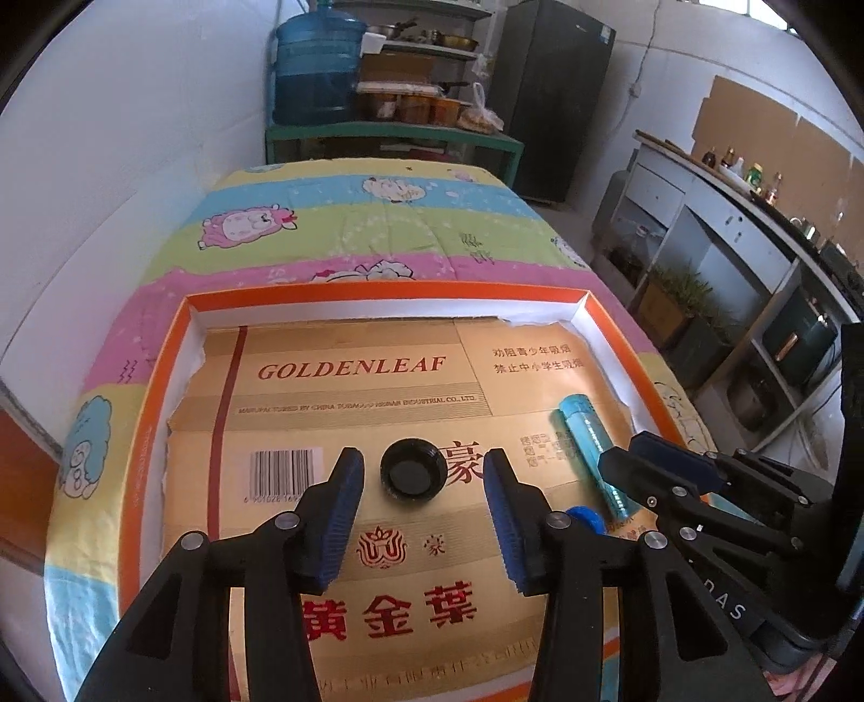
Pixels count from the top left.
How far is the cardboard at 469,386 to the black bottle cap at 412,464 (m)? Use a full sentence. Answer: The distance from the cardboard at 469,386 to the black bottle cap at 412,464 is 0.068 m.
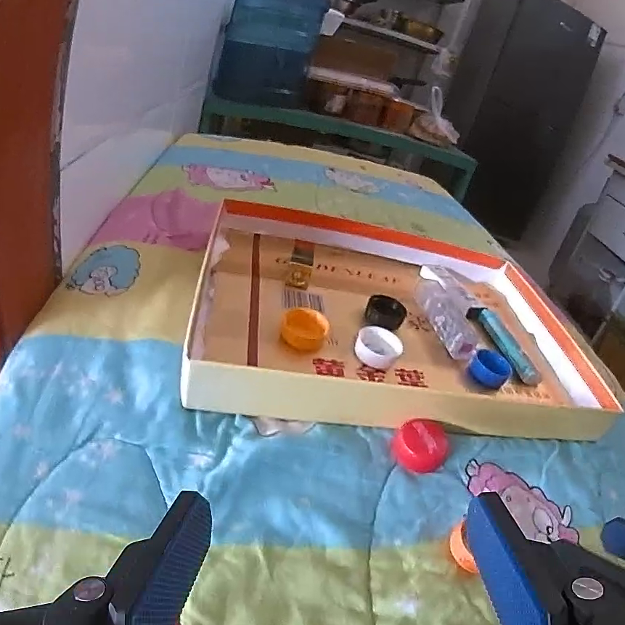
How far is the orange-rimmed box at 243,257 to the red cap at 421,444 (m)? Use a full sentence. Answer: The distance from the orange-rimmed box at 243,257 to the red cap at 421,444 is 0.214 m.
